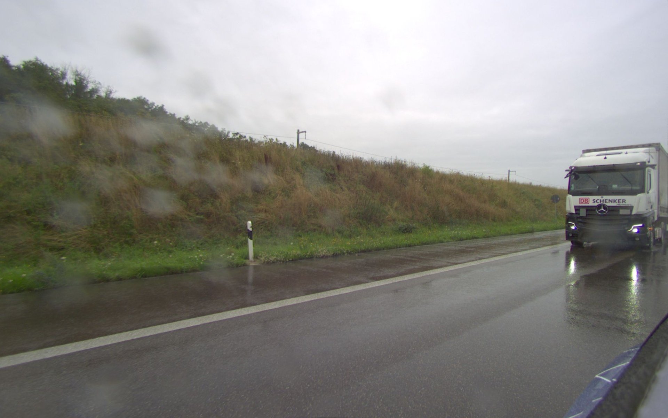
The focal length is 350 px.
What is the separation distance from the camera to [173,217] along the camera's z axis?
453 inches

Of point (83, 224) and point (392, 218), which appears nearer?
point (83, 224)

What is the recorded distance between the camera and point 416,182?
22831mm

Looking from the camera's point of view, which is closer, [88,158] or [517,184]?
[88,158]

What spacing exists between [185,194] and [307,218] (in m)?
5.03

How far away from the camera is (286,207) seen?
1407cm

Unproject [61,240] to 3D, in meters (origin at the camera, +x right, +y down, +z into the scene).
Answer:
(-7.21, 0.91, 9.29)

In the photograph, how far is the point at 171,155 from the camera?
1496cm

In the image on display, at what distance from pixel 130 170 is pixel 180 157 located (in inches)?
78.7

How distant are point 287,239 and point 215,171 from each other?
13.4 feet

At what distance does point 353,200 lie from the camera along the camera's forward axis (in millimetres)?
18380

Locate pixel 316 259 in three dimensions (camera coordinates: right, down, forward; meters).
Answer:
(-0.40, 1.57, 10.34)

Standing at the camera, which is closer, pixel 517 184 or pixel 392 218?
pixel 392 218

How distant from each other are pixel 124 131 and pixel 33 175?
465cm

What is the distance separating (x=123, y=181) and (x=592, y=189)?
1680 cm

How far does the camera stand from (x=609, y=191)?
12.6m

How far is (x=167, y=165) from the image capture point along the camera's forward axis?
46.1 feet

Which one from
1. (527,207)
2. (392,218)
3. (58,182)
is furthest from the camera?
(527,207)

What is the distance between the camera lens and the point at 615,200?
12.5 meters

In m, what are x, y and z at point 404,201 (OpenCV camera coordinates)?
(4.62, -0.22, 21.44)

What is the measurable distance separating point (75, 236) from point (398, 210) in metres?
15.2

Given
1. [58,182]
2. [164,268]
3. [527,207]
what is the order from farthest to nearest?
[527,207], [58,182], [164,268]

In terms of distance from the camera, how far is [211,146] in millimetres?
16668
